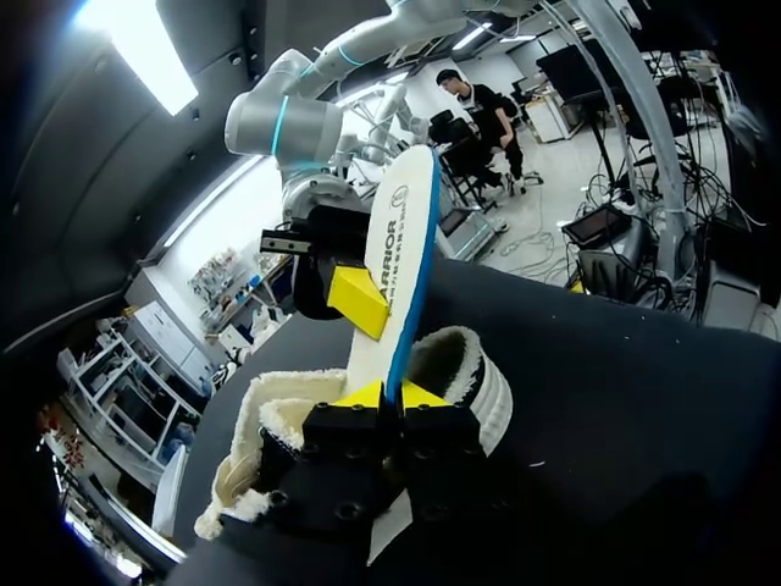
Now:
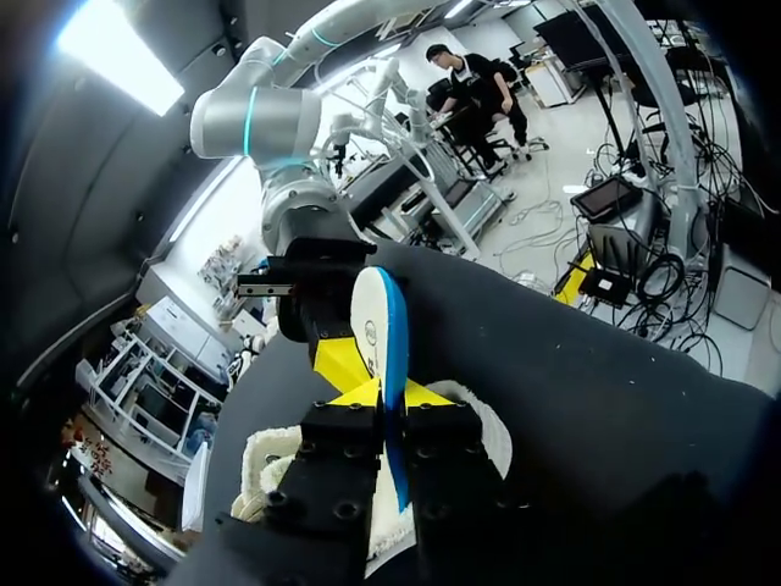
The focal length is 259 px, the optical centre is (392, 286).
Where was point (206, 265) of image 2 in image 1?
[197, 276]
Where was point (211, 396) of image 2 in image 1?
[191, 407]
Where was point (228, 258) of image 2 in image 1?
[220, 271]
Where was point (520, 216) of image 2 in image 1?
[512, 247]
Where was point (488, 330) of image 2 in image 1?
[488, 311]
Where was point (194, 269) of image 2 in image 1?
[185, 277]
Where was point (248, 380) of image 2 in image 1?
[235, 382]
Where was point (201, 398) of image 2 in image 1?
[181, 408]
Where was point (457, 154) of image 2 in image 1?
[453, 184]
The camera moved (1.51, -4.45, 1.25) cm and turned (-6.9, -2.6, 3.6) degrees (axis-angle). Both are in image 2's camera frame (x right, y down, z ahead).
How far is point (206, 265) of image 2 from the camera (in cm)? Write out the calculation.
Same point in image 1: (197, 276)
Lens distortion: too large to triangulate
Depth ~ 377.6 cm
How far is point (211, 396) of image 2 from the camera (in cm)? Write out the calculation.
Same point in image 1: (191, 407)
Lens distortion: too large to triangulate
Depth ~ 261.2 cm
